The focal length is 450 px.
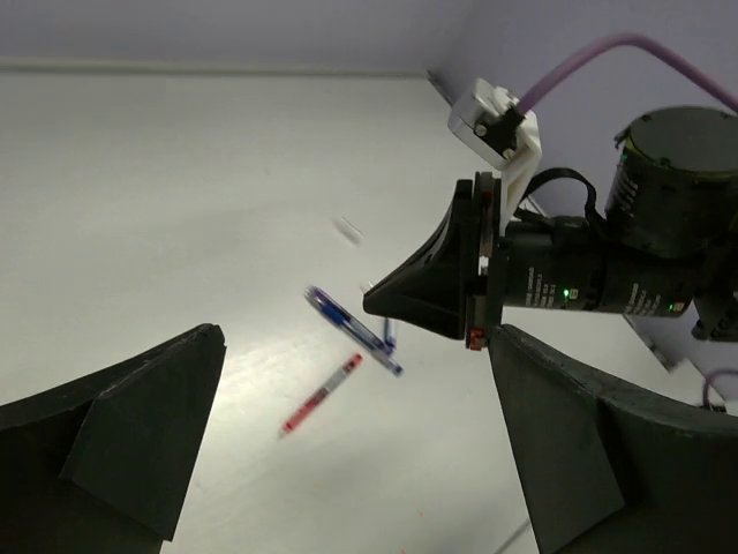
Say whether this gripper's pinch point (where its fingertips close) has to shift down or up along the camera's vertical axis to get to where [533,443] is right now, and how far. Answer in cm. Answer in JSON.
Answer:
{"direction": "down", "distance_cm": 2.4}

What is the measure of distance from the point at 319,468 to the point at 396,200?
1.285 ft

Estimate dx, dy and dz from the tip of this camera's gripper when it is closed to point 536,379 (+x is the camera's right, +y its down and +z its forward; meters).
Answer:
(0.046, 0.007, -0.040)

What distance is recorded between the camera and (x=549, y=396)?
101mm

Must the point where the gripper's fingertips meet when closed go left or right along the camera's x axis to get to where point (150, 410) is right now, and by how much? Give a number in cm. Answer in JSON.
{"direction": "left", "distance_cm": 4.5}

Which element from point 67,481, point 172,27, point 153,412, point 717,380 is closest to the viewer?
point 67,481

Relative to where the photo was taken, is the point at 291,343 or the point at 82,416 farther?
the point at 291,343

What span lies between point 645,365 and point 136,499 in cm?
76.0

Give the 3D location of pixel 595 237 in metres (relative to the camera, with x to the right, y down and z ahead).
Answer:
(0.128, -0.026, 0.257)

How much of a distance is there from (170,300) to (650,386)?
66.4cm

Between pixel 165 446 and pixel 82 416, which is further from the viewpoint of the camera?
pixel 165 446

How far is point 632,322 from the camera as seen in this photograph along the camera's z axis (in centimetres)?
77.2

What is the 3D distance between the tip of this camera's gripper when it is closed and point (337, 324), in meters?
0.353

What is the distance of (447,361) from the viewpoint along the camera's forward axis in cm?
53.5

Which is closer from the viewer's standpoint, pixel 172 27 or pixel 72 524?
pixel 72 524

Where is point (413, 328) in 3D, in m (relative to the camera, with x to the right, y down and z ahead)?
(0.049, 0.054, 0.542)

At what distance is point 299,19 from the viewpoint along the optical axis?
706 millimetres

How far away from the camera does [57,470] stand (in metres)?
0.074

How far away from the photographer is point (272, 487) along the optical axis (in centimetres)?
38.3

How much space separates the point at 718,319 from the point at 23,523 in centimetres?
29.9

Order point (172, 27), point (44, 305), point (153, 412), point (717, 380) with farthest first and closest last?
1. point (717, 380)
2. point (172, 27)
3. point (44, 305)
4. point (153, 412)

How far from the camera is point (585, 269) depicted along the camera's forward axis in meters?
0.257

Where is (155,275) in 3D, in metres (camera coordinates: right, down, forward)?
(-0.216, -0.008, 0.446)

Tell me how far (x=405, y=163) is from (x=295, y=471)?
0.497m

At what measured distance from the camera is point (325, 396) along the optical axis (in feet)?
1.466

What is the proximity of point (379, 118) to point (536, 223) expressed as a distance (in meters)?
0.555

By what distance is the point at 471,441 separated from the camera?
1.601 ft
